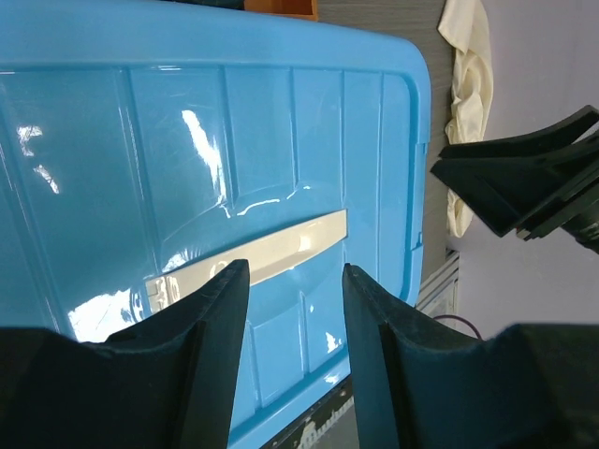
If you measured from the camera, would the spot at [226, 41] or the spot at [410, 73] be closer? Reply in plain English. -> Checking the spot at [226, 41] against the spot at [410, 73], the one with less depth is the spot at [226, 41].
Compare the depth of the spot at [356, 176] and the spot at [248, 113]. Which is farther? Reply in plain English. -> Looking at the spot at [356, 176] and the spot at [248, 113], the one further back is the spot at [356, 176].
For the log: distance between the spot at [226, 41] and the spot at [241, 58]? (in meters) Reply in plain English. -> Going straight from the spot at [226, 41] to the spot at [241, 58] covers 0.009 m.
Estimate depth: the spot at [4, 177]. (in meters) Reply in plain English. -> The estimated depth of the spot at [4, 177] from the camera is 0.108 m.
